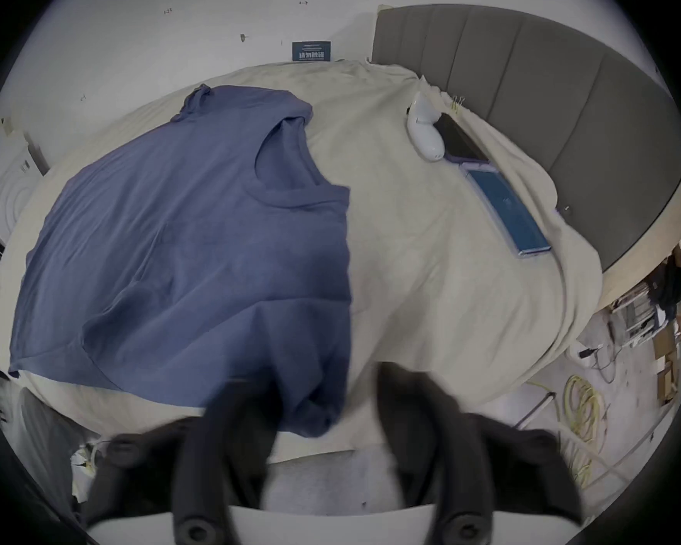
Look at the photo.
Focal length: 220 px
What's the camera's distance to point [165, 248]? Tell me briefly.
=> Point [165, 248] is at a depth of 16.4 centimetres.
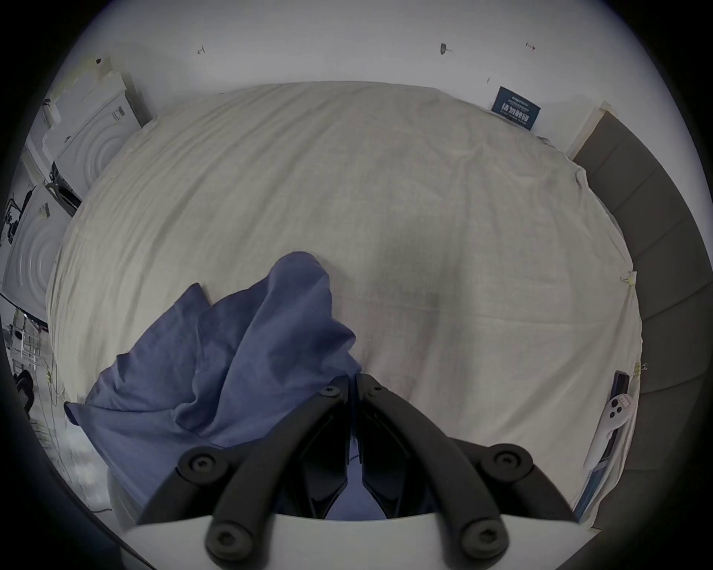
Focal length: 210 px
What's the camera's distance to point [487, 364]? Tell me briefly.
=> Point [487, 364] is at a depth of 17.4 centimetres.
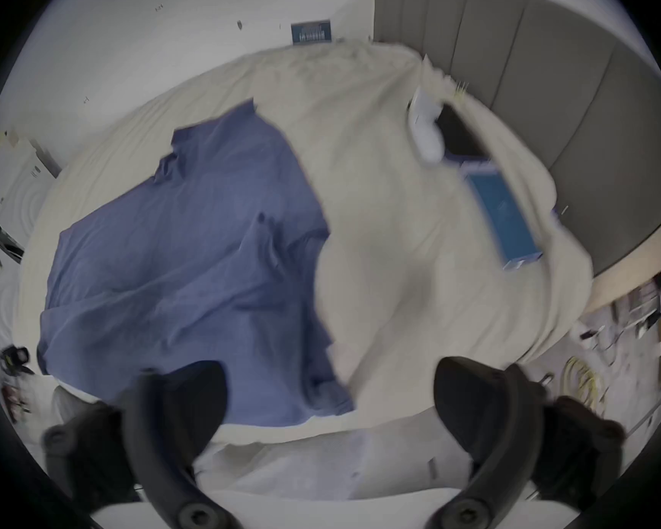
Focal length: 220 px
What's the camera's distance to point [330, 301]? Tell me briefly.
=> Point [330, 301] is at a depth of 19.4 centimetres.
